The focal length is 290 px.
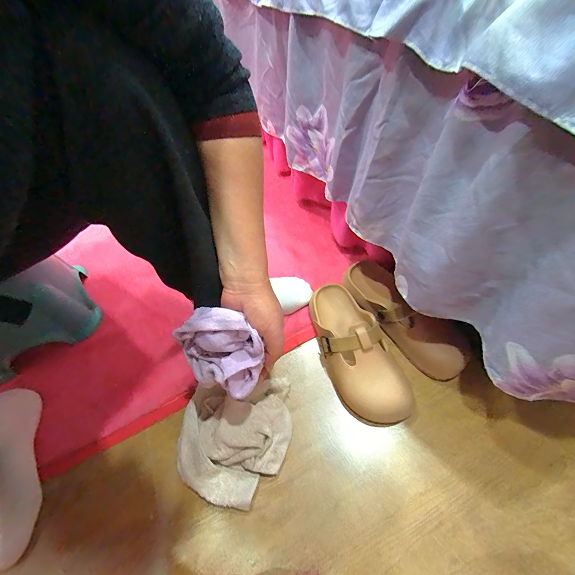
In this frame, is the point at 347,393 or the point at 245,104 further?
the point at 347,393

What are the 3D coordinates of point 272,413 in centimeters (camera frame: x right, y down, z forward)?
(-2.3, 19.0, 43.3)

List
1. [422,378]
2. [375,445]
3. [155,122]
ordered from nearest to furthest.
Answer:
[155,122] → [375,445] → [422,378]

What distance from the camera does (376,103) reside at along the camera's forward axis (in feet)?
1.17

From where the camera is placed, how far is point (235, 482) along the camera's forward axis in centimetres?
40.8

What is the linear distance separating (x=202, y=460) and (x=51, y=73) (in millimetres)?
462

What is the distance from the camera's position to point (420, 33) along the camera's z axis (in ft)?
0.86

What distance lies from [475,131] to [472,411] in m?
0.40

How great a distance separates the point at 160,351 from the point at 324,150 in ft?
1.59

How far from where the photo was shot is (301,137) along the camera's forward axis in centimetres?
55.4

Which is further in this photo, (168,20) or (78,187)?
(78,187)

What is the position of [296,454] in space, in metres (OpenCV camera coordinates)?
(0.014, 0.255, 0.437)

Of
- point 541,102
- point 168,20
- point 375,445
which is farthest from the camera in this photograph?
point 375,445

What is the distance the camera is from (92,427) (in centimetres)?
46.4

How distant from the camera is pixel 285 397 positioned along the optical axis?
47.7 centimetres

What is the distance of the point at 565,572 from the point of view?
0.34m

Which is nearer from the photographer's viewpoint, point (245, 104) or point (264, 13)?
point (245, 104)

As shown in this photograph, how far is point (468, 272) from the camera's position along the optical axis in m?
0.32

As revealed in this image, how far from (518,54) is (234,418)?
1.572 ft

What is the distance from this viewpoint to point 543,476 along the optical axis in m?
0.39

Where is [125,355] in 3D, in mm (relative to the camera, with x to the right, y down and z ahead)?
(-303, 127, 535)

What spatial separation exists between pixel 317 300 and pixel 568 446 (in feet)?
1.37

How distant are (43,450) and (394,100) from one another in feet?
2.24
